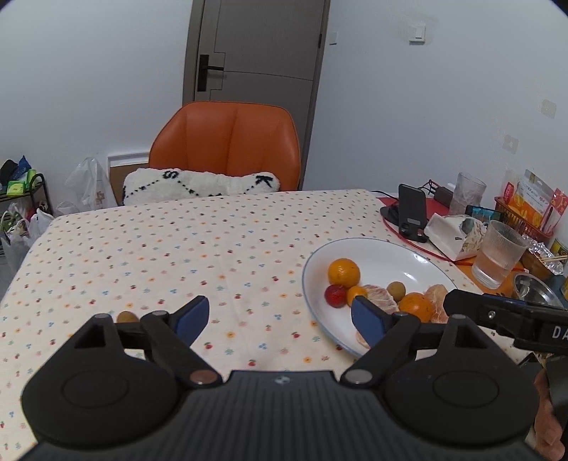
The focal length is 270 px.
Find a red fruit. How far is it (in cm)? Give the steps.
Location: (336, 293)
Endpoints: (335, 284), (335, 307)
Size in pixels = 307 - 284 = 23 px
Physical size ~ 2.5 cm
Distance from the camera = focal length * physical size / size in pixels = 270 * 2.5 / 23 = 29.3 cm
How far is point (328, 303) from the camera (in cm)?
28.3
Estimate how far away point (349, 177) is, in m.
1.449
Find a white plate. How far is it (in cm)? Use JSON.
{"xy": [383, 263], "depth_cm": 34.3}
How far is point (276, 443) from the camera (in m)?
0.039
